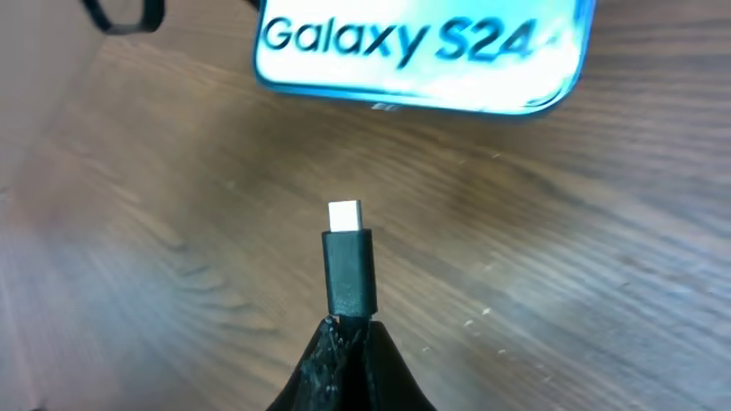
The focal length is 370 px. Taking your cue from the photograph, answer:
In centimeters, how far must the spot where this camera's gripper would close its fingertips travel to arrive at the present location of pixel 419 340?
11.7

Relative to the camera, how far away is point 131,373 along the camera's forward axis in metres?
0.300

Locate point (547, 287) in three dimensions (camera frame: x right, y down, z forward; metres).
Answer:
(0.091, 0.041, 0.180)

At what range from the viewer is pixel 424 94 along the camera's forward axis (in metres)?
0.079

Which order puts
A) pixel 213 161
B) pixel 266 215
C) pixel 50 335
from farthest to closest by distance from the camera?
1. pixel 50 335
2. pixel 213 161
3. pixel 266 215

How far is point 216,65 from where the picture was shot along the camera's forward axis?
1.329 feet

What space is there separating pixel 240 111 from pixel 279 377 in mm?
241

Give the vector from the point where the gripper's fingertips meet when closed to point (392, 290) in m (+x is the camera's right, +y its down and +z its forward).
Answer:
(0.018, 0.016, 0.123)

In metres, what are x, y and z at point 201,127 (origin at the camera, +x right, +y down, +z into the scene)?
(-0.164, -0.078, 0.377)

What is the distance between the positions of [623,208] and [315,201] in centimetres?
18.4

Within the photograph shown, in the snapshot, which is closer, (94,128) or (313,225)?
(313,225)

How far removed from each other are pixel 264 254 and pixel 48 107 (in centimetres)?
61.9

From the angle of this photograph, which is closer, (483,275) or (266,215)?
(483,275)

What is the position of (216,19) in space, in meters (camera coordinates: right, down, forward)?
(-0.176, -0.222, 0.443)

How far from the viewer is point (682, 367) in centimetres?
14.8

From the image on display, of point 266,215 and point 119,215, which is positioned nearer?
point 266,215

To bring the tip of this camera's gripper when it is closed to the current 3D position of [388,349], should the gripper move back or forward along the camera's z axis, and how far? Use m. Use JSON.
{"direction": "back", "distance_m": 0.021}

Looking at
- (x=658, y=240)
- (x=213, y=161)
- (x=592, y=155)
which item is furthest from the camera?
(x=213, y=161)

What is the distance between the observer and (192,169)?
14.10 inches

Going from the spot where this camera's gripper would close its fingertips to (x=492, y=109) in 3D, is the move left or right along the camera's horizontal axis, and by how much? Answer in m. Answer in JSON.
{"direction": "right", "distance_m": 0.026}

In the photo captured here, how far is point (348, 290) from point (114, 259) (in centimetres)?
37.6

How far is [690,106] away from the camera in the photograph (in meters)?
0.178

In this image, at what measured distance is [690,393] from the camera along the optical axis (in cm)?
14.5

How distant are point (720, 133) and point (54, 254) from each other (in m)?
0.600

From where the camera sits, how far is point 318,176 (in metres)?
0.277

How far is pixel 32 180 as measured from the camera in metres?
0.549

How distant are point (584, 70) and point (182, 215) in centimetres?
33.2
